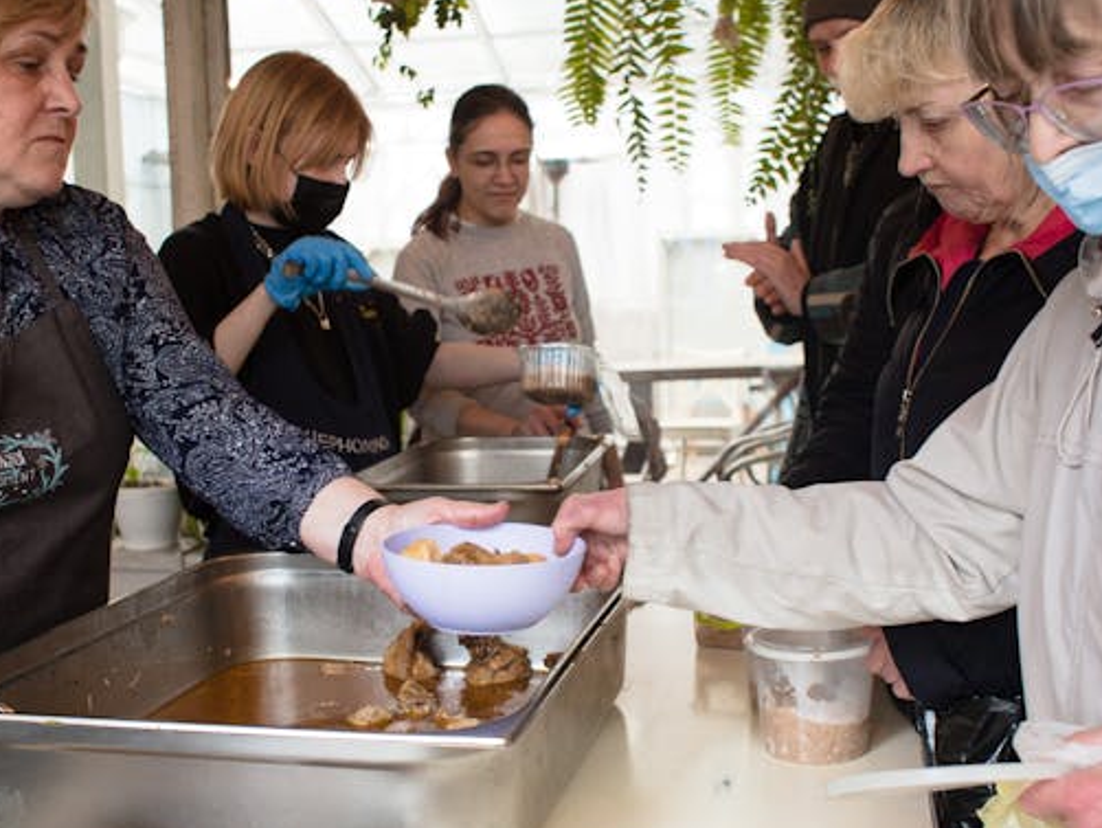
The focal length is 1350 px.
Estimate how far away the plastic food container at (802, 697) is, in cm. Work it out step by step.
Opposite edges: (810, 632), (810, 765)
Actual size: about 15.2 cm
Apparent size = 765 - 632 = 133 px
Distance from the camera = focal length * actual size / apparent size = 1350 * 15.2 / 133 = 154.3 cm
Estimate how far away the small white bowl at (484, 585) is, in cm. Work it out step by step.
Opposite edges: (384, 566), (585, 558)
Actual size: about 20.0 cm
Apparent size = sqrt((585 - 384)^2 + (566 - 558)^2) = 201 px
Distance from the camera = focal length * actual size / apparent size = 1350 * 20.0 / 201 = 134.3 cm
